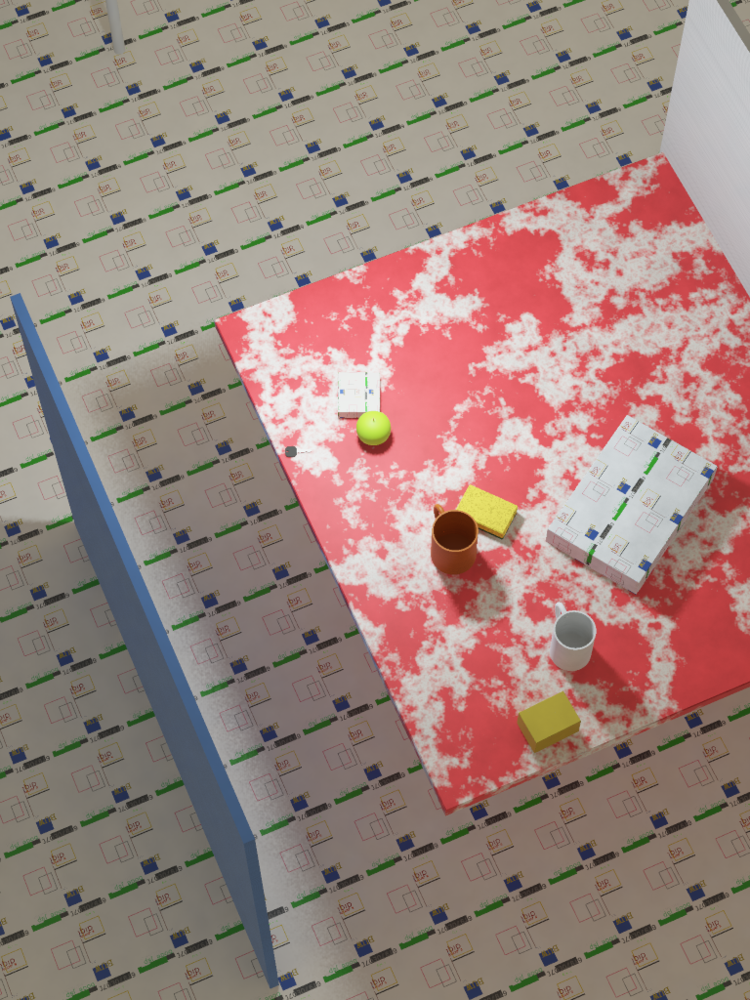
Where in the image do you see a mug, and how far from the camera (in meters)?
[453, 540], 4.203 meters

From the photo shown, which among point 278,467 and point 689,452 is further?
point 278,467

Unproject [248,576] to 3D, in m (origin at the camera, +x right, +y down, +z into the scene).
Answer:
(-0.277, 0.168, 4.891)

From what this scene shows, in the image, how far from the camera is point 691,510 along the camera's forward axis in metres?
4.22

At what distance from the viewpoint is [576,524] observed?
13.646 ft

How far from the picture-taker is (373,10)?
556.8 cm

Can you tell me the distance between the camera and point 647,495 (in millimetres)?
4186

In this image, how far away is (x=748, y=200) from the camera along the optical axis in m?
4.26

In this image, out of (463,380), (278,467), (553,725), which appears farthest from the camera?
(278,467)

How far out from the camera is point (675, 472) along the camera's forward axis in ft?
13.80

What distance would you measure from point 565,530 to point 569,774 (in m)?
0.75

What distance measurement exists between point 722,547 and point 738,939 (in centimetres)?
87.5

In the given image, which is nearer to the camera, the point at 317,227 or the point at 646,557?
the point at 646,557

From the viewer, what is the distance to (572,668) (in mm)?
4080

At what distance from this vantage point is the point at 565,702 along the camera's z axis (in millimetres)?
4006

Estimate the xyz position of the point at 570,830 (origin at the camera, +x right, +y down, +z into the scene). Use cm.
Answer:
(40.6, 68.6, 463.6)

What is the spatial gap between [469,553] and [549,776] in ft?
2.55

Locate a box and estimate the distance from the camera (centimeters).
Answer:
[549,722], 399.0 centimeters

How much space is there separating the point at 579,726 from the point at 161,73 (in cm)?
225.1
